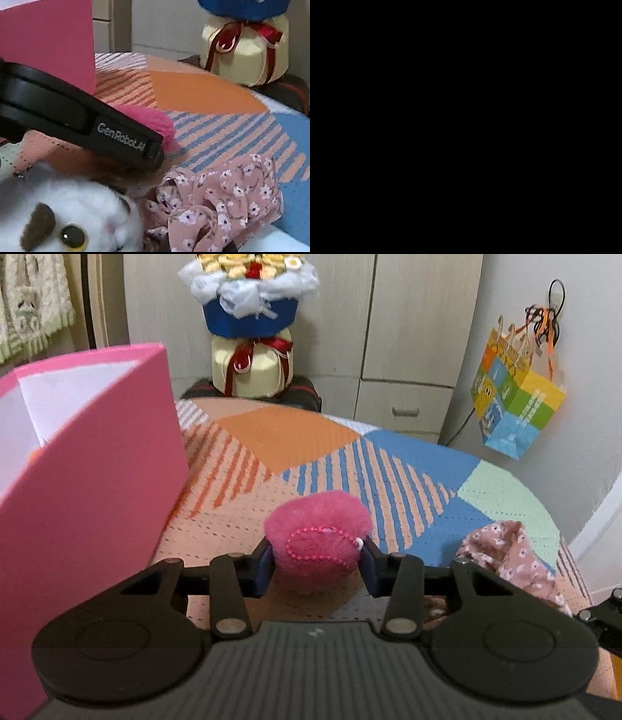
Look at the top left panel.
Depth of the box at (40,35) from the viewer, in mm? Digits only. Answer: 285
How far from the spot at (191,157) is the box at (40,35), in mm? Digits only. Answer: 163
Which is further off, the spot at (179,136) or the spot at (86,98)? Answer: spot at (179,136)
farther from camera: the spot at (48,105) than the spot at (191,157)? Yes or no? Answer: no
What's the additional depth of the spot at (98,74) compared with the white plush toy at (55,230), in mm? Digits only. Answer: 303
